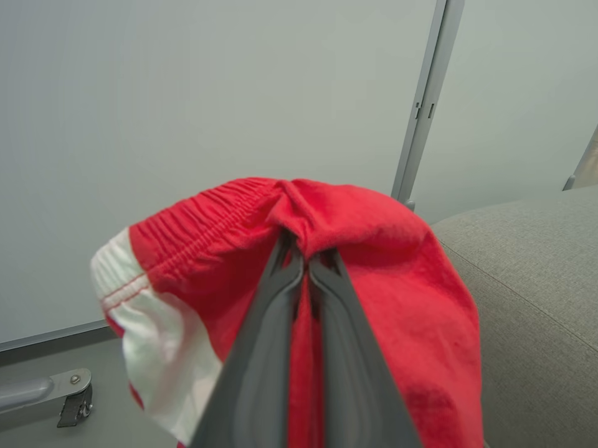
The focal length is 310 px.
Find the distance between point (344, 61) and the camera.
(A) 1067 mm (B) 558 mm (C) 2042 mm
(B) 558 mm
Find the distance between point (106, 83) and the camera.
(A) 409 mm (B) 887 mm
(A) 409 mm
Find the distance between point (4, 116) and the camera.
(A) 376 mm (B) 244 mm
(A) 376 mm
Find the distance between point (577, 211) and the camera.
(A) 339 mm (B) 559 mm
(B) 559 mm
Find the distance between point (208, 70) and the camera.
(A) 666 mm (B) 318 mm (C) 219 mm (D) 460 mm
(D) 460 mm
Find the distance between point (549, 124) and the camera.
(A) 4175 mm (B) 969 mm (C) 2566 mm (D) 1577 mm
(B) 969 mm
